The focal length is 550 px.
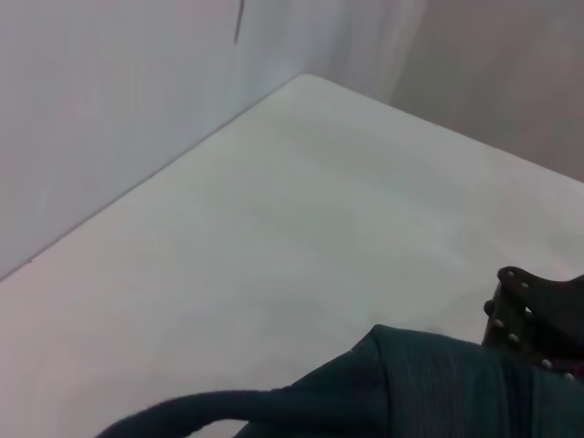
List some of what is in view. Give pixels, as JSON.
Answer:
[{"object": "bag", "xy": [429, 384]}]

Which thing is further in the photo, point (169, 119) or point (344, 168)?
point (344, 168)

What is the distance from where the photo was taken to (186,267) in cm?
44.8

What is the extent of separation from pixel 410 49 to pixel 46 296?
1302mm

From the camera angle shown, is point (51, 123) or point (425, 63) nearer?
point (51, 123)

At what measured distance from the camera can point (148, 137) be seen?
19.02 inches

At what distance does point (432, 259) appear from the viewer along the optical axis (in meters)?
0.529

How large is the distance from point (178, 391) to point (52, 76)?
213 mm

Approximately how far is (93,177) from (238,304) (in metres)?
0.151

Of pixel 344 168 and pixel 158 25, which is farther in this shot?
pixel 344 168

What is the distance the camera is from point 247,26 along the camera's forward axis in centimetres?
55.7

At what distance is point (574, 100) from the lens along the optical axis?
1.336 metres

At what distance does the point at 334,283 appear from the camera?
474 mm

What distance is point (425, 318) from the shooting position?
46.6 centimetres

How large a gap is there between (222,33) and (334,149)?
20.0cm

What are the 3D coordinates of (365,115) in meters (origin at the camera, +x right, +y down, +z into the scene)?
(0.105, -0.141, 0.738)

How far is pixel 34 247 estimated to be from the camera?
40.9 centimetres

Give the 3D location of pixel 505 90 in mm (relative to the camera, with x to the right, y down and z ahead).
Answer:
(549, -329, 1407)
